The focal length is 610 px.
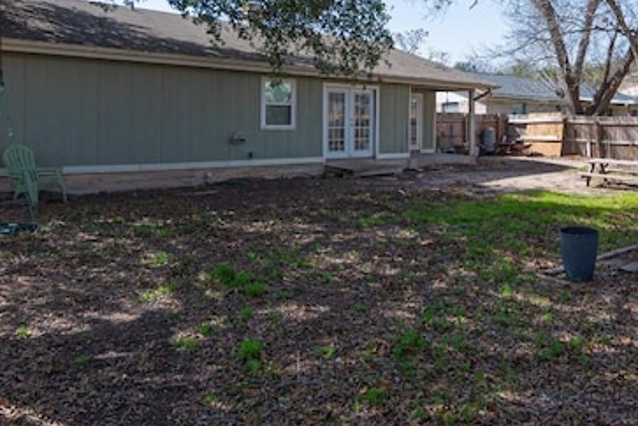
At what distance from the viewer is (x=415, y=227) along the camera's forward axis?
8189 mm

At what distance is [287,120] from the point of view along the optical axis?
13.8 meters

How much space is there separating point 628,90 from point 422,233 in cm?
3306

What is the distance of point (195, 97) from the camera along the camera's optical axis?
1237 centimetres

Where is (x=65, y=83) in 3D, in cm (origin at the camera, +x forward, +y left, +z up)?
(1089, 425, 224)

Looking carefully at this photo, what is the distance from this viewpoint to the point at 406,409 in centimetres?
336

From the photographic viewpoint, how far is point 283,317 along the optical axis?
4.83 metres

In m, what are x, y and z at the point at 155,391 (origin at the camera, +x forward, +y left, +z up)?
(3.75, 0.90, -1.00)

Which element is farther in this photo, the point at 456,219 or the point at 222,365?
the point at 456,219

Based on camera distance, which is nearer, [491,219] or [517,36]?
[491,219]

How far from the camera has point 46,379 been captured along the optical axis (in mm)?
3932

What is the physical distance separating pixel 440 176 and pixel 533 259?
27.4ft

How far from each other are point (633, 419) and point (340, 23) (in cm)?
646

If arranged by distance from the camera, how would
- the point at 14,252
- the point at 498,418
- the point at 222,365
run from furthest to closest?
the point at 14,252 → the point at 222,365 → the point at 498,418

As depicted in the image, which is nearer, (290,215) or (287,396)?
(287,396)

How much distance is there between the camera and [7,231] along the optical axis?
6.40 metres

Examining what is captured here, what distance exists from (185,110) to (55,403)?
9215 millimetres

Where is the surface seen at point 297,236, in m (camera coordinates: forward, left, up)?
(7.81, 0.24, -0.28)

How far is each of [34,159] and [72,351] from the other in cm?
689

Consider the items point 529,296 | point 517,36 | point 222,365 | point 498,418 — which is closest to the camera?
point 498,418

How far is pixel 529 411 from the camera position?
3.28m

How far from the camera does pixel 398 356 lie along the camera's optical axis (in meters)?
4.02

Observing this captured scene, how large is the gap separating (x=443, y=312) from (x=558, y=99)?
2892cm
